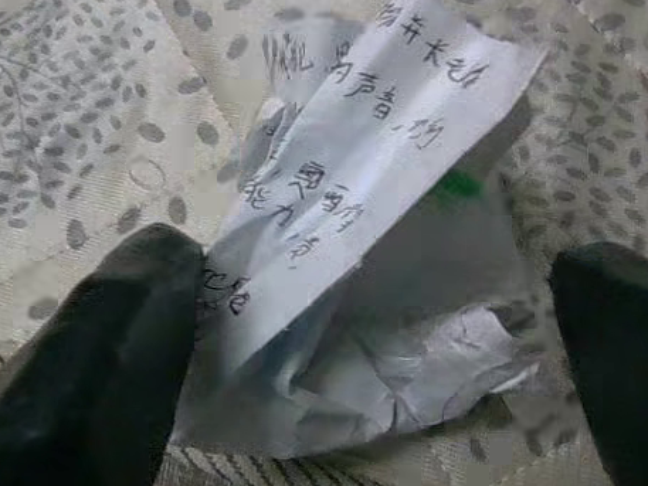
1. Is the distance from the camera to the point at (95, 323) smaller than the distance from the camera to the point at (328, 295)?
Yep
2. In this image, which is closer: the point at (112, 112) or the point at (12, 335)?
The point at (12, 335)
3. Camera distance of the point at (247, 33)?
16.5 cm
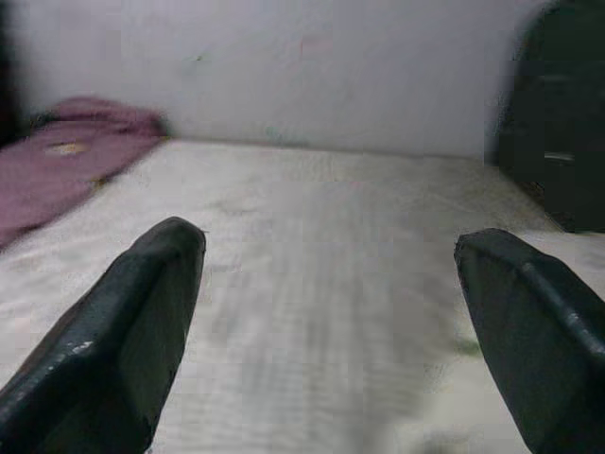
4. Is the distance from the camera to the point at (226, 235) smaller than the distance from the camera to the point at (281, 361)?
Nope
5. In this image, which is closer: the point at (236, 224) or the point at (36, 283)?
The point at (36, 283)
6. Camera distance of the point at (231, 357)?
59.9 cm
